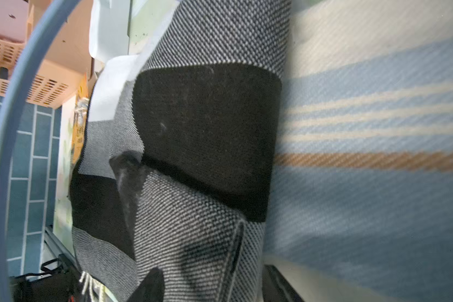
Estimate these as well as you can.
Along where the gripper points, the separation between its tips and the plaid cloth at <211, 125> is 4.9 cm.
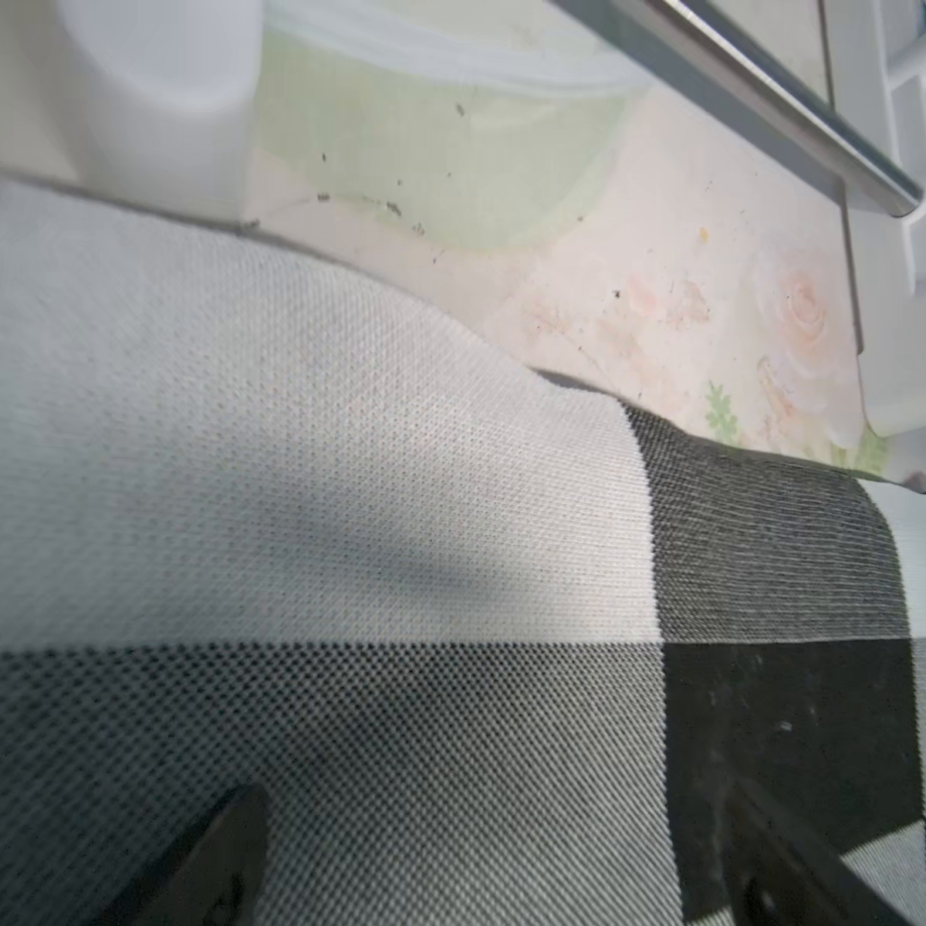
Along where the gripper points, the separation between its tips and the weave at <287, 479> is 3.3 cm.
